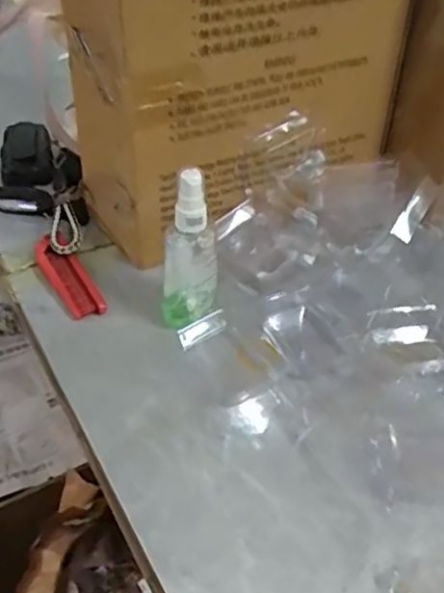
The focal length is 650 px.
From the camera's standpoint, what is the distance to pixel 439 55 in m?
0.609

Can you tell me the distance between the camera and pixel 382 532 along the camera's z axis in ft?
1.322

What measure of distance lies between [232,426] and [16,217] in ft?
1.113

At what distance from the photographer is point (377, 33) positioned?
581 mm

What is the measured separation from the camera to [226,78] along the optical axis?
54.1 centimetres

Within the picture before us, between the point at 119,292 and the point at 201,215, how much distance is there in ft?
0.436

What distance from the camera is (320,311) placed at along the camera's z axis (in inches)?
21.98

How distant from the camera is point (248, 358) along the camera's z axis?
51.7cm

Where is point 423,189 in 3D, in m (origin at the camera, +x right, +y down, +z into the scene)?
(0.176, -0.093, 0.570)

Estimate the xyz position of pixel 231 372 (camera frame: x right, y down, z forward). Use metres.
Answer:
(0.008, 0.059, 0.504)

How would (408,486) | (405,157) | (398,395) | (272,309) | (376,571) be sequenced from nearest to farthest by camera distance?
(376,571) < (408,486) < (398,395) < (272,309) < (405,157)

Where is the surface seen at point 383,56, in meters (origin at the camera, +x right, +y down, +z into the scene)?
(0.148, -0.219, 0.601)

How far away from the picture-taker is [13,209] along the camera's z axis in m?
0.672

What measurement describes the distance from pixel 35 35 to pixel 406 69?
1.213 ft

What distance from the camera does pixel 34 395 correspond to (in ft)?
3.065

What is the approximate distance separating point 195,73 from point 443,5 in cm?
24.1

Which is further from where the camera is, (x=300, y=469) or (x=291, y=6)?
(x=291, y=6)

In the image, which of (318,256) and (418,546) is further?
(318,256)

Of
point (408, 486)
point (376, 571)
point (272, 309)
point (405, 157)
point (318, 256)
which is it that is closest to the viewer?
point (376, 571)

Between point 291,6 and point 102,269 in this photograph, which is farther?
point 102,269

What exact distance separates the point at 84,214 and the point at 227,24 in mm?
247

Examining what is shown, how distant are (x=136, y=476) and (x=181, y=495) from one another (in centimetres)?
3.4

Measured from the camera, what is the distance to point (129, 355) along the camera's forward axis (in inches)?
20.27
